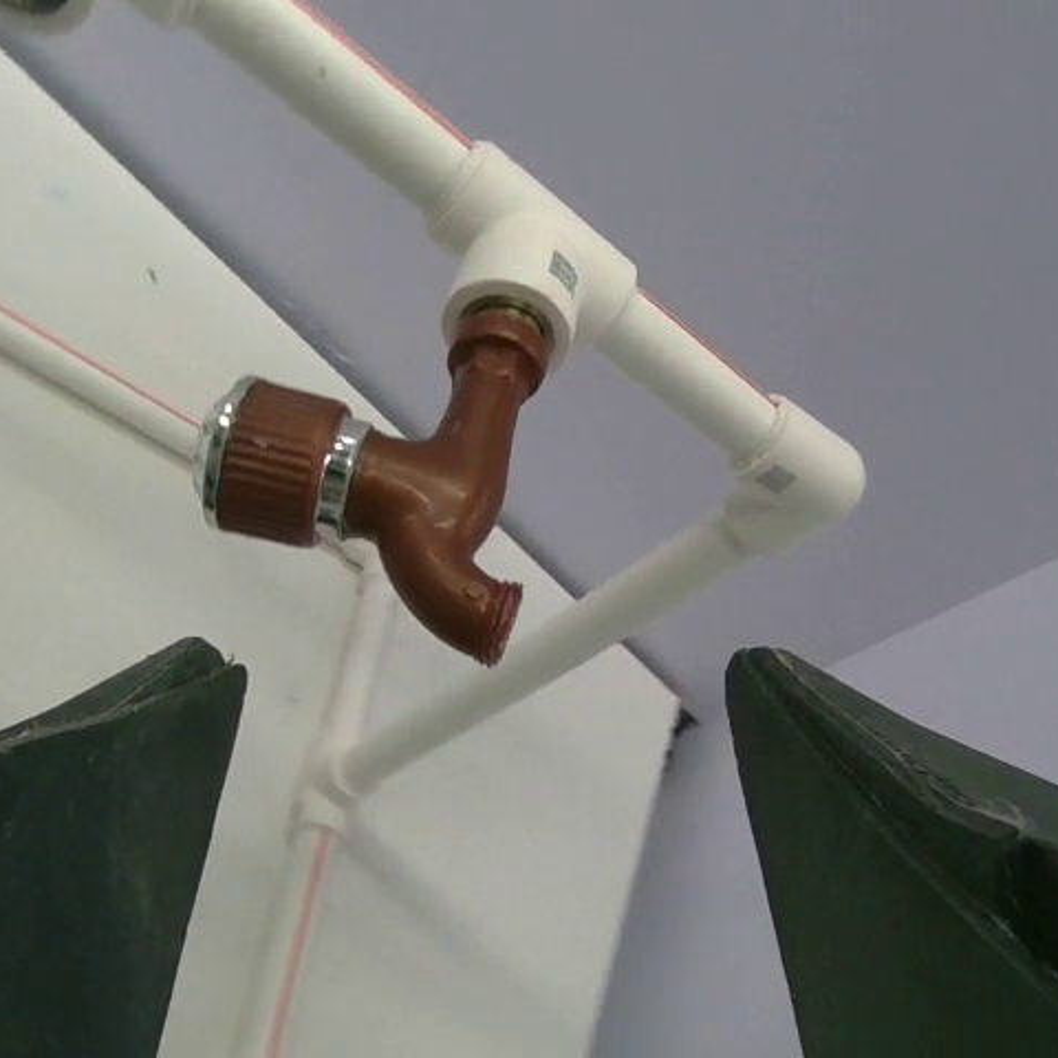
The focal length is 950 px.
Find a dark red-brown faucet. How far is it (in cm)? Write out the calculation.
Location: (307, 474)
Edges: (202, 447), (506, 483)
Span in pixels = sqrt((506 - 202)**2 + (483 - 447)**2) = 306 px
Physical span ~ 6.9 cm
Distance = focal length * physical span / span in pixels = 950 * 6.9 / 306 = 21.4 cm
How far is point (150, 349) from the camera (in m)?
0.665
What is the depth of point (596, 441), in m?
0.759
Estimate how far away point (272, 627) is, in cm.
61.8
